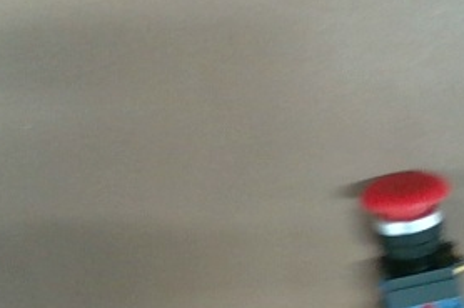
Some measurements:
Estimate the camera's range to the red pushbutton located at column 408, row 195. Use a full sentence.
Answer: The distance from the camera to the red pushbutton located at column 408, row 195 is 0.277 m.
